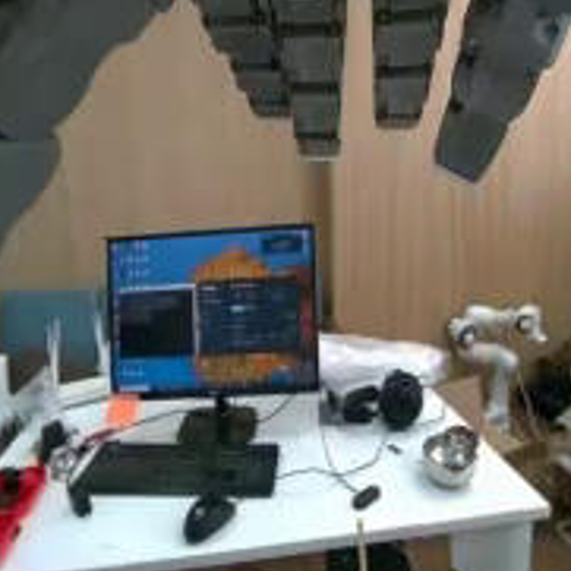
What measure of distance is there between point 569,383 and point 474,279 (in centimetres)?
80.6

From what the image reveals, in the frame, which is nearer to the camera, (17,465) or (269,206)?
(17,465)

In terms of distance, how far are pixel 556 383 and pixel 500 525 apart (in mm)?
2503

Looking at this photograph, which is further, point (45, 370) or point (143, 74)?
point (143, 74)

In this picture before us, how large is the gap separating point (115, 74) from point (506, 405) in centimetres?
284.1

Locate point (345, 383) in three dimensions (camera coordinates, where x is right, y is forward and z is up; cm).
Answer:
(16.5, 119.8, -20.4)

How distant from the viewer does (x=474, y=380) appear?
7.077ft

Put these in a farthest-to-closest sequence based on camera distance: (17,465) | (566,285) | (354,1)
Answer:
1. (566,285)
2. (354,1)
3. (17,465)

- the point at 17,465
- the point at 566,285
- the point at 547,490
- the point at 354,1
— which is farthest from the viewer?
the point at 566,285

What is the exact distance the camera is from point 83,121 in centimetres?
263.2

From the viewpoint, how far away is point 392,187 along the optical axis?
104.10 inches

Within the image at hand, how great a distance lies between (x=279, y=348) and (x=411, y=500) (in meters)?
0.41

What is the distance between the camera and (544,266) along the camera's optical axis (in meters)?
2.90

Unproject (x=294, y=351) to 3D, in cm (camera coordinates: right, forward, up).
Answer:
(2.3, 109.6, -12.6)

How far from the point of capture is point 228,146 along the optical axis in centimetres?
273.3

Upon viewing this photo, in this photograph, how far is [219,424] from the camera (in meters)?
1.13

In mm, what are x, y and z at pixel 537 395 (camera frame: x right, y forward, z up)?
(1669, 2874, -551)

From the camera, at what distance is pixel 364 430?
109.5 centimetres

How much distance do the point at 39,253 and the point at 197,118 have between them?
1.18 m

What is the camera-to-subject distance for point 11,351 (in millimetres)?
2393

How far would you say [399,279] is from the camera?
2.71 meters

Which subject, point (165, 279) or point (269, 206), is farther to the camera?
point (269, 206)

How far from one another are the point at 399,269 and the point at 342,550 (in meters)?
1.79
